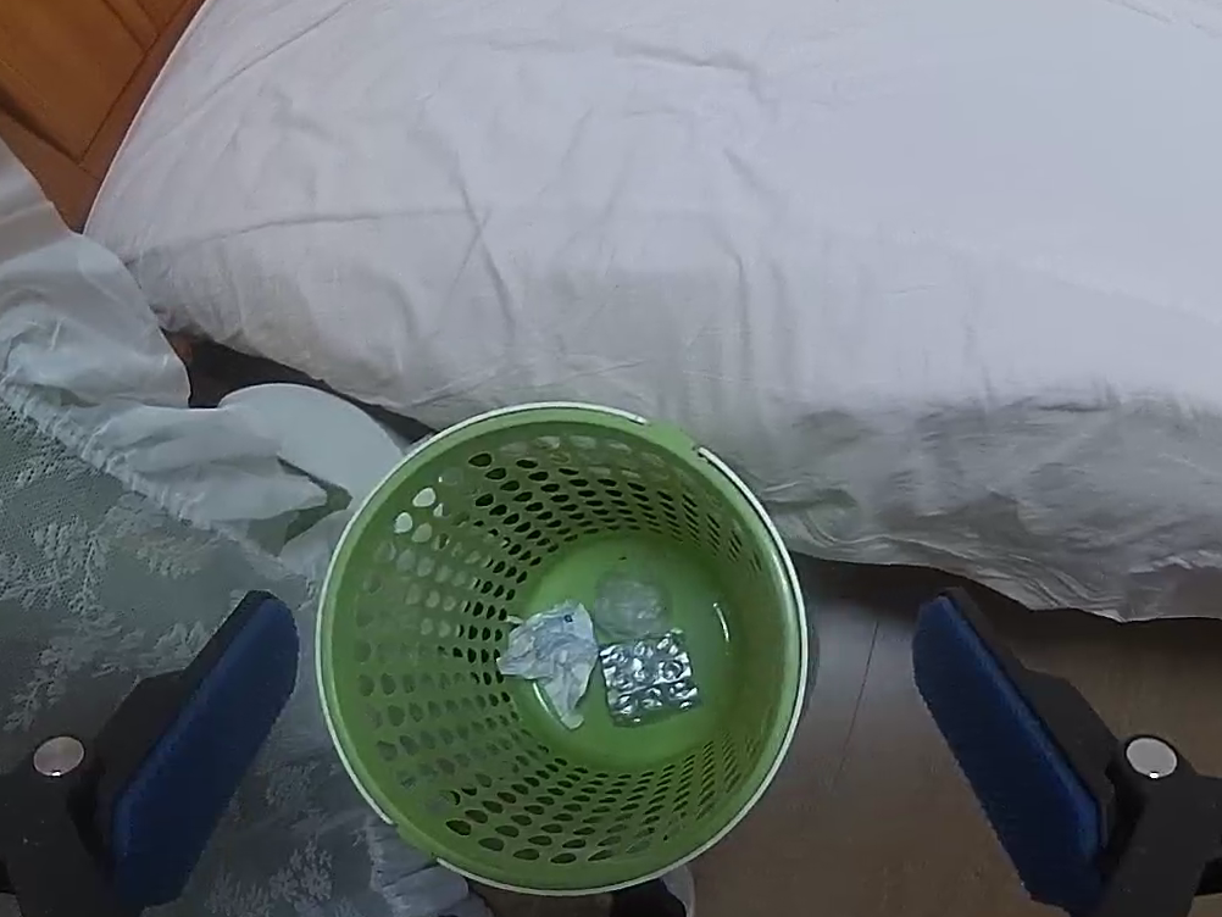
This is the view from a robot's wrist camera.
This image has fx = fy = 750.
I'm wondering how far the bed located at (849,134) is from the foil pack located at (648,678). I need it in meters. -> approx 0.438 meters
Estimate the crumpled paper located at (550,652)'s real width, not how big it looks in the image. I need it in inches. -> Looks like 3.0 inches.
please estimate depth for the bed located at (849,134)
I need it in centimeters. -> The depth is 46.0 centimeters.
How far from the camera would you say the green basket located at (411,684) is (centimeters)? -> About 45.4 centimeters from the camera.
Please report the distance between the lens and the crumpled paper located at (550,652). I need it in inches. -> 23.4 inches or so.
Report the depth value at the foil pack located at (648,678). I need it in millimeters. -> Roughly 576 millimeters.
